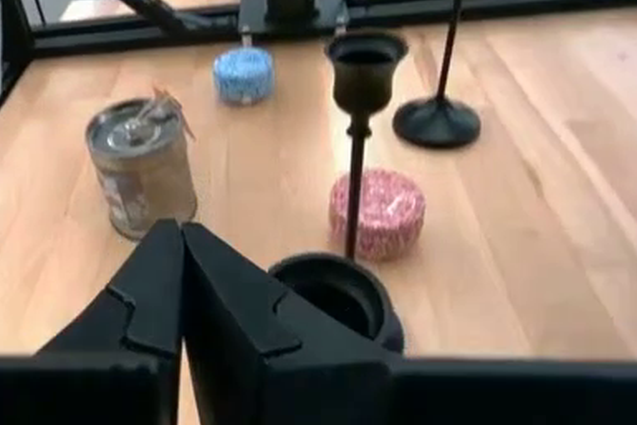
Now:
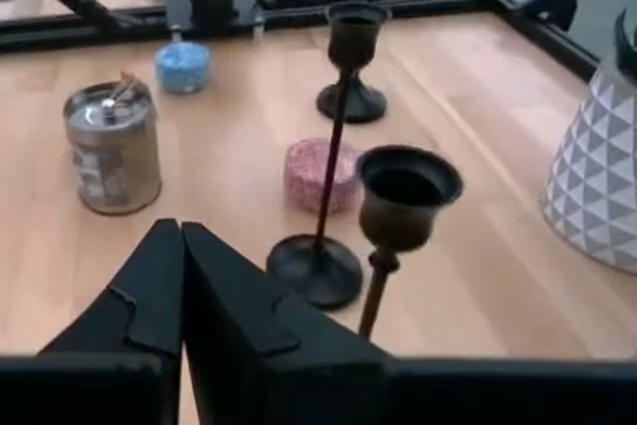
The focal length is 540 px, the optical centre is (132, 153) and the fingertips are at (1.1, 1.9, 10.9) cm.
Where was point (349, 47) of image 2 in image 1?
[356, 91]
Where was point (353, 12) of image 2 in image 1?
[363, 44]
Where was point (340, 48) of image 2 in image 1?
[344, 92]
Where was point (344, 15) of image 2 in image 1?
[350, 49]
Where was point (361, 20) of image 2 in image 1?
[373, 56]
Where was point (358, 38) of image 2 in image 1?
[366, 81]
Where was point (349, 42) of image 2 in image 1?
[356, 85]
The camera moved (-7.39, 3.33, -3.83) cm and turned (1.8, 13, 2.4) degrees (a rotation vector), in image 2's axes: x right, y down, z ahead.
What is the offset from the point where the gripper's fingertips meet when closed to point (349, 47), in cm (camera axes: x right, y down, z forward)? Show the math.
Match in image 1: (356, 91)
Lens distortion: small
Corrected for the turn = (356, 91) rotated by (-1.8, -13, -2.4) degrees = (220, 105)
Parallax in x = 220 - 349 = -129 px
Pixels from centre = 220 - 132 = 88 px
Depth = (focal length · move right - pixels from centre · move ahead) / parallax = (540 · (-7.39) - 88 · (-3.83)) / (-129) = (-3990.6 - (-337.04)) / (-129) = -3653.56 / (-129) = 28.3 cm
Right of the camera = (x - centre x) · depth / focal length = (349 - 132) · 28.3 / 540 = 11.4 cm
Down from the camera = (y - centre y) · depth / focal length = (47 - 153) · 28.3 / 540 = -5.6 cm
Offset = (right, down, depth) - fingertips = (11.4, -5.6, 28.3) - (1.1, 1.9, 10.9) = (10.3, -7.5, 17.4) cm
Would the fingertips close on that exact spot? no
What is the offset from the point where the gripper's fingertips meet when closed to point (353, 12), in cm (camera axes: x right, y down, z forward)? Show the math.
Match in image 1: (363, 44)
Lens distortion: small
Corrected for the turn = (363, 44) rotated by (-1.8, -13, -2.4) degrees = (224, 62)
Parallax in x = 224 - 353 = -129 px
Pixels from centre = 224 - 132 = 92 px
Depth = (focal length · move right - pixels from centre · move ahead) / parallax = (540 · (-7.39) - 92 · (-3.83)) / (-129) = (-3990.6 - (-352.36)) / (-129) = -3638.24 / (-129) = 28.2 cm
Right of the camera = (x - centre x) · depth / focal length = (353 - 132) · 28.2 / 540 = 11.5 cm
Down from the camera = (y - centre y) · depth / focal length = (12 - 153) · 28.2 / 540 = -7.4 cm
Offset = (right, down, depth) - fingertips = (11.5, -7.4, 28.2) - (1.1, 1.9, 10.9) = (10.4, -9.3, 17.3) cm
Would the fingertips close on that exact spot? no
